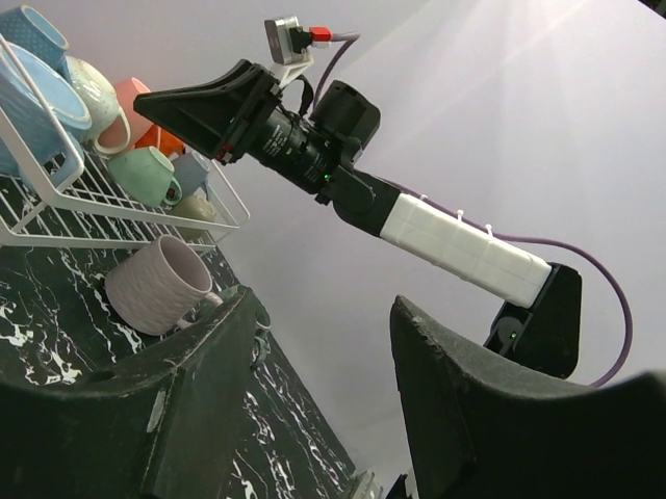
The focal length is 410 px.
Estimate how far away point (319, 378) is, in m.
0.83
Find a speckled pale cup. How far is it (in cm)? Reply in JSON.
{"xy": [160, 283], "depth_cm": 45.8}
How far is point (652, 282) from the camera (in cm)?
68.4
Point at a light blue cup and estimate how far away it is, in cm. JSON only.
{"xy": [19, 103], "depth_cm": 34.3}
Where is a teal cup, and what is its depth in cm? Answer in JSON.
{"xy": [142, 171], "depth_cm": 58.2}
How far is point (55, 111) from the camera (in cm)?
36.5
